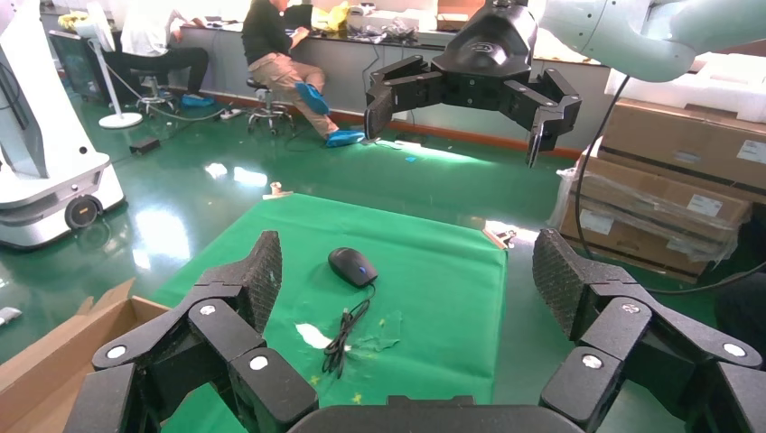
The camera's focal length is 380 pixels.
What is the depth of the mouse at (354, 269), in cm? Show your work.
Real size ≈ 8.5 cm
Edge pixels: (335, 250), (369, 283)
Size in the image = √((369 − 335)² + (283 − 250)²) = 47 px
Depth = focal length × real size / size in the image = 380 × 8.5 / 47 = 68.7 cm
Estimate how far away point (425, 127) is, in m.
2.982
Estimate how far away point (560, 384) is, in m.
0.079
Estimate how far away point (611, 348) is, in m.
0.089
